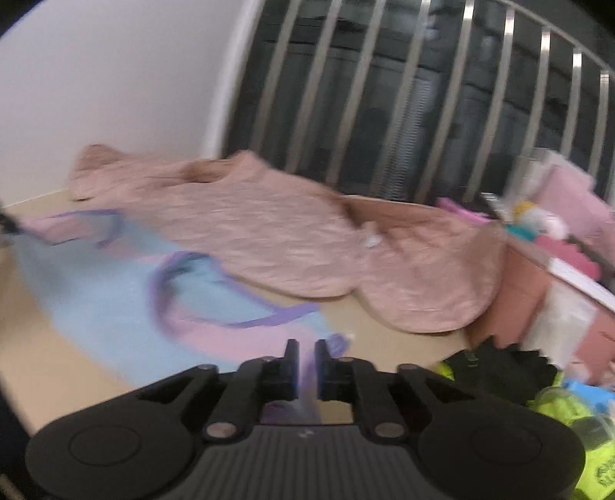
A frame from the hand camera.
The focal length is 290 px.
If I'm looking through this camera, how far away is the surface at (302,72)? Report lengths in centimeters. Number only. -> 77
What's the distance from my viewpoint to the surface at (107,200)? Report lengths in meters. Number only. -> 0.44
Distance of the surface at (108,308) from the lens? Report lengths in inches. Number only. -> 9
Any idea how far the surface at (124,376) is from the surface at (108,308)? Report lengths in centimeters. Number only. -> 8
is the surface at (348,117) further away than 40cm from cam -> Yes.
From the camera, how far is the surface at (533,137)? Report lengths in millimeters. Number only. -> 570
